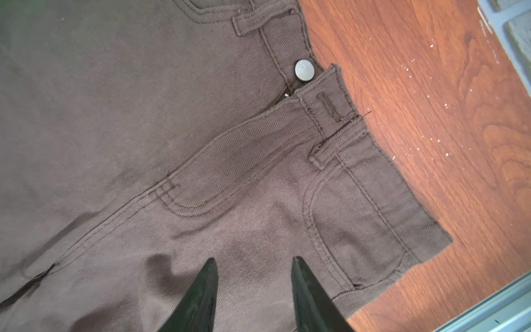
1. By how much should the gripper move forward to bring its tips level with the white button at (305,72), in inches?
4.3 in more.
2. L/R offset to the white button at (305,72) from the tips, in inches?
Maybe 1.5 in to the right.
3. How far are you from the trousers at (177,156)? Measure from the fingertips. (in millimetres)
111 mm away.
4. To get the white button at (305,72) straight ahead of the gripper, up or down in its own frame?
Go up.
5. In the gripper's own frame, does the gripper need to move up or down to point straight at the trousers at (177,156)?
It's up.
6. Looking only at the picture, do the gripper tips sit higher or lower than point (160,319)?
In the picture, the gripper tips appear higher than point (160,319).
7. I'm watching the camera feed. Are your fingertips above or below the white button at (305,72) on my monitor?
The fingertips appear below the white button at (305,72) in the picture.
